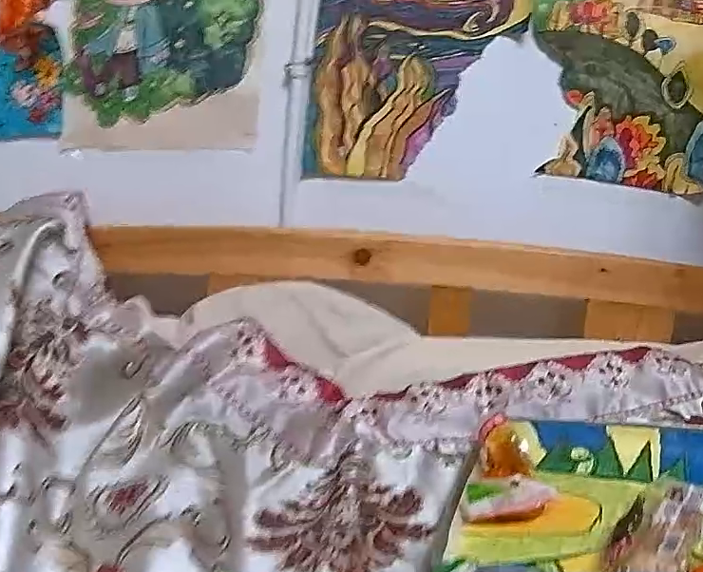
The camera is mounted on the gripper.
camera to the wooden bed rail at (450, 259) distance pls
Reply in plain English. It's roughly 81.3cm from the lens.
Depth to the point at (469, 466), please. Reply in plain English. 60.8cm or so.
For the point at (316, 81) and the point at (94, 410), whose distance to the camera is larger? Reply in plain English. Farther: the point at (316, 81)
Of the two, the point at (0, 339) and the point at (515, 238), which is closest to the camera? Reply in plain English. The point at (0, 339) is closer to the camera.
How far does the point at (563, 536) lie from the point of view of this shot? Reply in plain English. It's about 52.4cm away.
